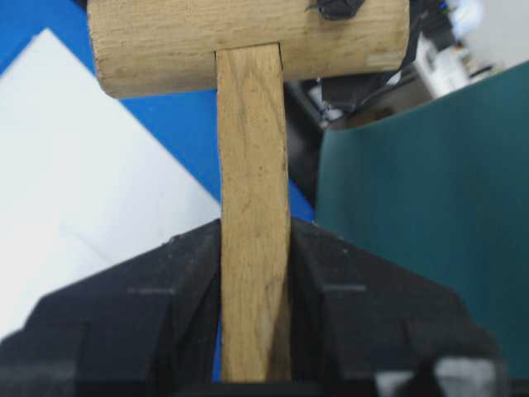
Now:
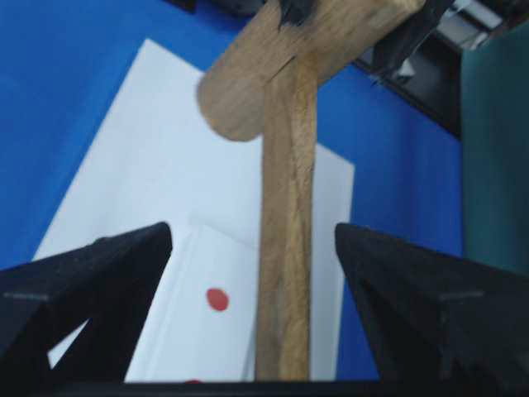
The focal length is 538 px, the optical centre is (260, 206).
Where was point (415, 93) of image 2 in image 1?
hidden
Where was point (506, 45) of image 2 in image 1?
[366, 134]
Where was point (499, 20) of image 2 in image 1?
[345, 114]
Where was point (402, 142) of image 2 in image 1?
hidden
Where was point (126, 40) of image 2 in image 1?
[23, 22]
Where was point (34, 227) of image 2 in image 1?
out of view
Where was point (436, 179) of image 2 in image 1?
hidden
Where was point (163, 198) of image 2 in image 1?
[32, 198]
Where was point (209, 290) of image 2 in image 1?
hidden
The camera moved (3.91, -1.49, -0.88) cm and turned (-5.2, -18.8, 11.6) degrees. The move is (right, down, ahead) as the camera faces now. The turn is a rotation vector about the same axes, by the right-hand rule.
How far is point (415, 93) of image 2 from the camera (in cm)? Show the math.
Same point in image 1: hidden, so can't triangulate
Depth by eye ≈ 62.7 cm
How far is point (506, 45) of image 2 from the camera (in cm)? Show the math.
Same point in image 1: (366, 134)
Lens distortion: small
Without the rotation = (366, 134) rotated by (5.2, 18.8, -11.6) degrees = (547, 28)
Disparity in x = 547 − 506 = 41 px
Pixels from centre = 547 − 260 = 287 px
Depth = (focal length × move right − pixels from centre × move ahead) ÷ disparity = (538 × 3.91 − 287 × (-0.88)) ÷ 41 = (2103.58 − (-252.56)) ÷ 41 = 2356.14 ÷ 41 = 57.5 cm
